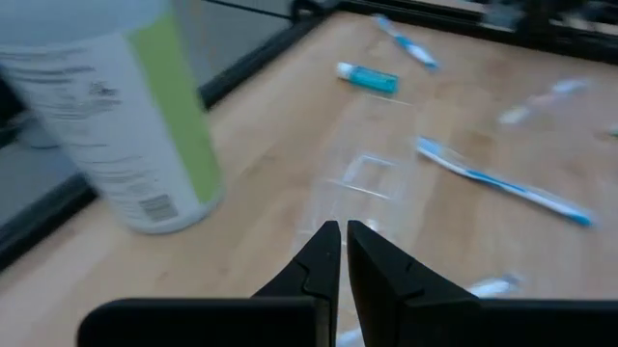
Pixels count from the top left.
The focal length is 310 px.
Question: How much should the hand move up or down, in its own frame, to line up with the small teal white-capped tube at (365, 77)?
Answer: Up 3.6 cm

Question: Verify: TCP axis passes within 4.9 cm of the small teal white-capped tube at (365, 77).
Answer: No

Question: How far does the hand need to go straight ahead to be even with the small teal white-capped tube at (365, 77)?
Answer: About 37.4 cm

